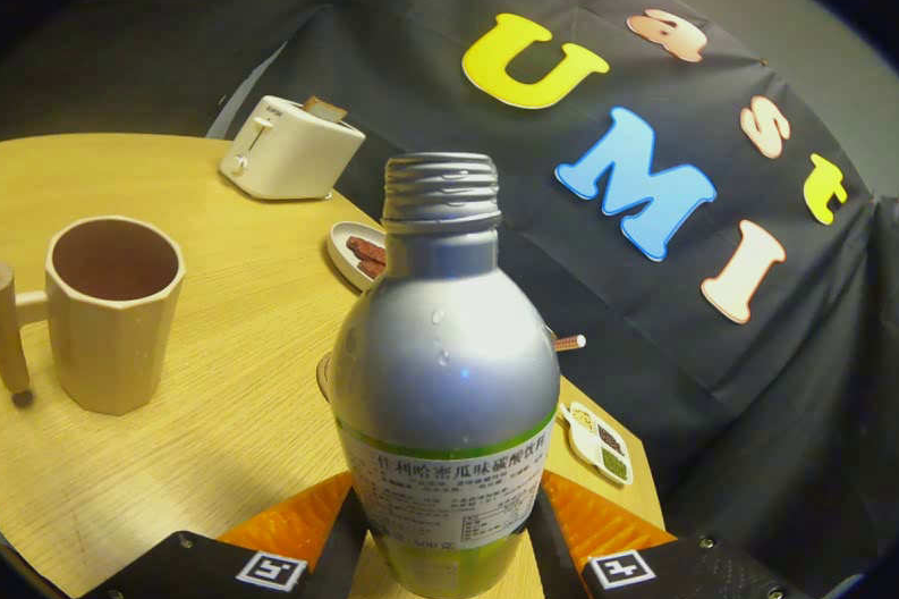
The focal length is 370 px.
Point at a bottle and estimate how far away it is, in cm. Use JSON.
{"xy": [442, 379], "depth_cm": 7.8}
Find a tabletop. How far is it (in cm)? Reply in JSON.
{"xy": [169, 447], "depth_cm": 18.1}
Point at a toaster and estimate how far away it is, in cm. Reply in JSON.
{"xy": [288, 149], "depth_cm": 49.8}
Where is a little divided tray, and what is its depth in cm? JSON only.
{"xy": [599, 437], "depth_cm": 50.6}
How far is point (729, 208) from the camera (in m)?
0.649
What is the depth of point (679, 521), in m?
0.605
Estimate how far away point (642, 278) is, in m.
0.742
